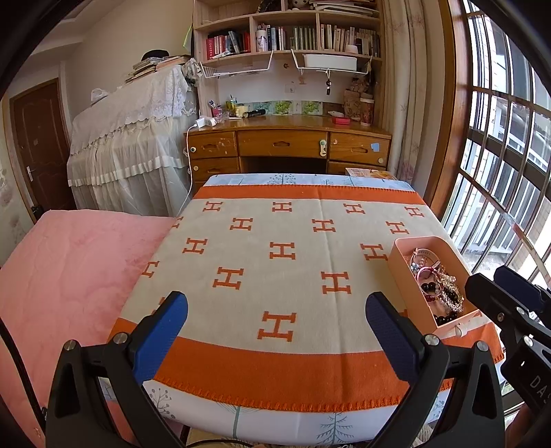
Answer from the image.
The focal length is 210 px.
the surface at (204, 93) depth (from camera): 46.3 inches
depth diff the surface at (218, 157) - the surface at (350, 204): 26.2 inches
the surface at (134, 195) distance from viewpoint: 52.0 inches
